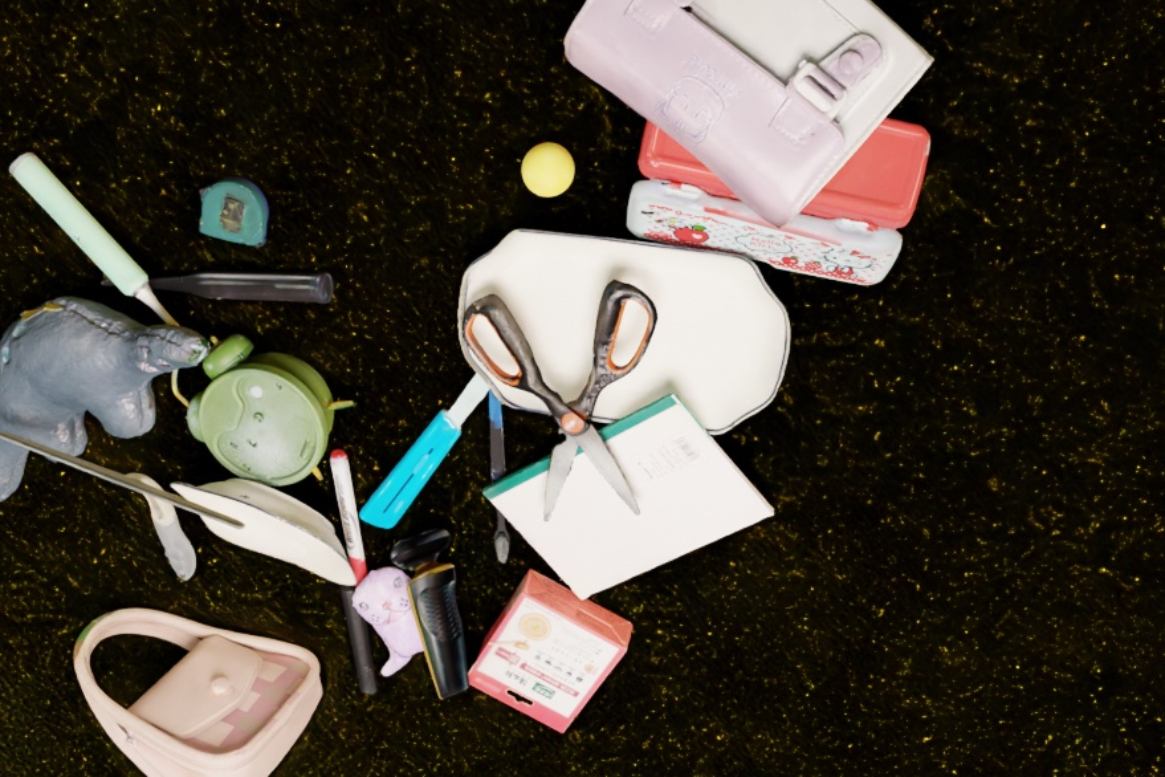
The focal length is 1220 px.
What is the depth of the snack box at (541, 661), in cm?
116.3
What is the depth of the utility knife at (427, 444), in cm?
109.1
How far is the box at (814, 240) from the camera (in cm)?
90.3
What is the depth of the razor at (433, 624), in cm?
114.6
